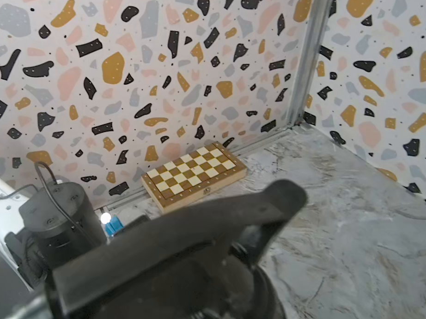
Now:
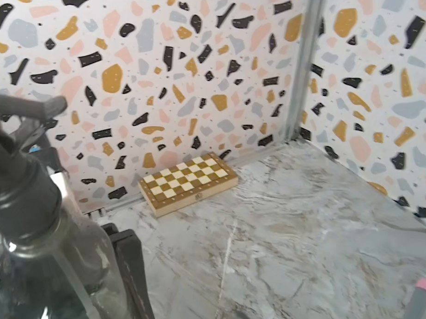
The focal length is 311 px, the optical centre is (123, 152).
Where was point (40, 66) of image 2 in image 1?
[33, 57]
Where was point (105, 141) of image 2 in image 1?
[105, 135]
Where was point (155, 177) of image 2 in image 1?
[159, 171]
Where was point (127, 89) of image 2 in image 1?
[129, 79]
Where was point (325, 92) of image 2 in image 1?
[333, 75]
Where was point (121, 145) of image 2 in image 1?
[123, 139]
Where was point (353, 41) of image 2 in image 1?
[368, 21]
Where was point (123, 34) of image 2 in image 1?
[125, 18]
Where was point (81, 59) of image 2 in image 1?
[79, 48]
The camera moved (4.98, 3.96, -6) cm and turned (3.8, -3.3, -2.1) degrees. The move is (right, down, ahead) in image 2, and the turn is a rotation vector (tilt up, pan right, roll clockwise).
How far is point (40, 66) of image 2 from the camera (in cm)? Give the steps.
Match in image 1: (33, 57)
Lens distortion: small, but non-square pixels can throw off triangulation
Depth ≈ 68.0 cm
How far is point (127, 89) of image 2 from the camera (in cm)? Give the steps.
Match in image 1: (129, 79)
Lens distortion: small, but non-square pixels can throw off triangulation
Depth ≈ 77.0 cm
